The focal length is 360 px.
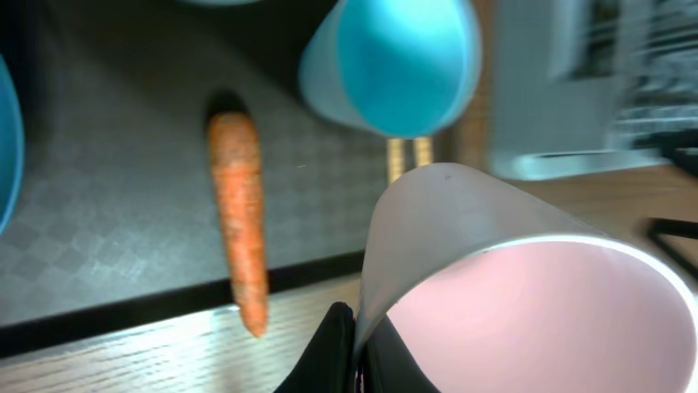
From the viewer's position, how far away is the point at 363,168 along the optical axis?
256mm

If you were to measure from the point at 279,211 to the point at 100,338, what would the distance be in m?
0.12

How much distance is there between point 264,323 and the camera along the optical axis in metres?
0.21

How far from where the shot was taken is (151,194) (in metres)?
0.20

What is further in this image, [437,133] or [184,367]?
[437,133]

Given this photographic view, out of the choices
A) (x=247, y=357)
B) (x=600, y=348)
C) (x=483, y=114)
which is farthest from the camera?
(x=483, y=114)

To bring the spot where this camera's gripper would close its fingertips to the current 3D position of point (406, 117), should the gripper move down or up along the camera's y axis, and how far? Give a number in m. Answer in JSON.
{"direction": "up", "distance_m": 0.075}

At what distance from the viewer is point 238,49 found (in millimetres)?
207

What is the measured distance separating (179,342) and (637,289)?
9.49 inches

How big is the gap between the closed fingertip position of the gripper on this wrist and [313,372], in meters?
0.04

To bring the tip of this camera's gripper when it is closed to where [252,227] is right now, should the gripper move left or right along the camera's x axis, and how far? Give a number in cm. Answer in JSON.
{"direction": "left", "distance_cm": 5.6}

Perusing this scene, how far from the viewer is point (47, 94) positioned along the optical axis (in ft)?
0.57

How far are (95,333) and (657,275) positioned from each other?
0.809 ft

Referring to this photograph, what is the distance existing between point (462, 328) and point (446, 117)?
0.326ft

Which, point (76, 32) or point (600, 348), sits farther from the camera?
point (76, 32)

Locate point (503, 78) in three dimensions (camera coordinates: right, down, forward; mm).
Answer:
(121, -95, 281)

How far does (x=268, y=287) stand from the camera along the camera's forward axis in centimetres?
23.7

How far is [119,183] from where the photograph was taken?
195 mm

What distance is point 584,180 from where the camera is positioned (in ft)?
1.21

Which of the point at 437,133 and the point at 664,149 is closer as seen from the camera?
the point at 664,149

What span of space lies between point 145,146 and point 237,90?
0.06 m

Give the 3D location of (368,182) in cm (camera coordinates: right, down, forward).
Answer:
(1.2, -1.0, 26.0)

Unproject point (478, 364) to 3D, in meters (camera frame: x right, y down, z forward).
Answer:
(0.042, 0.055, 0.116)

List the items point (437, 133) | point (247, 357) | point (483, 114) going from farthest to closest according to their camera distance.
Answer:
point (483, 114)
point (437, 133)
point (247, 357)

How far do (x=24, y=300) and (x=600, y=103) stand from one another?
0.35 meters

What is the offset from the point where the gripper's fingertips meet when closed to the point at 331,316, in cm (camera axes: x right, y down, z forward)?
(-0.4, -0.6, -1.3)

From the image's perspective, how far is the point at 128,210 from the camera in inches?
7.84
